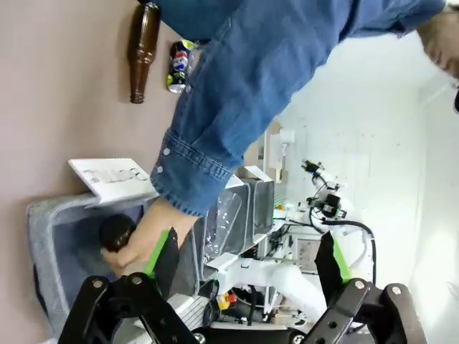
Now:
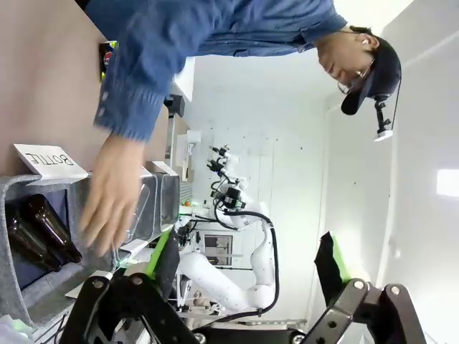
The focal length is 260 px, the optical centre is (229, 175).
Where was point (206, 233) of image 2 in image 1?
[299, 238]
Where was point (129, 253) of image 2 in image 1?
[216, 270]
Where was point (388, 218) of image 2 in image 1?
out of view
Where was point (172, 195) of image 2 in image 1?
[266, 202]
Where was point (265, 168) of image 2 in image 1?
[361, 167]
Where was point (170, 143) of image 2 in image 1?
[263, 144]
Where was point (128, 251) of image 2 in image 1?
[214, 269]
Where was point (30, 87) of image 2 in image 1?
[88, 94]
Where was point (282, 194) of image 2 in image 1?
[378, 195]
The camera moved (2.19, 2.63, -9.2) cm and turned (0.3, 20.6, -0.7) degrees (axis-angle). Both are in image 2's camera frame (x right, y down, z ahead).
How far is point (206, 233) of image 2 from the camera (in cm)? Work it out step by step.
Same point in image 1: (299, 238)
Lens distortion: small
With the camera's turn undone = (299, 238) rotated by (-0.3, -20.6, 0.7) degrees = (203, 238)
Shift in y = 238 − 233 = 5 px, too small to triangulate
Estimated depth ≈ 304.6 cm
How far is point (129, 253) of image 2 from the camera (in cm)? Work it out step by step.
Same point in image 1: (216, 270)
Lens distortion: too large to triangulate
Estimated depth ≈ 66.1 cm
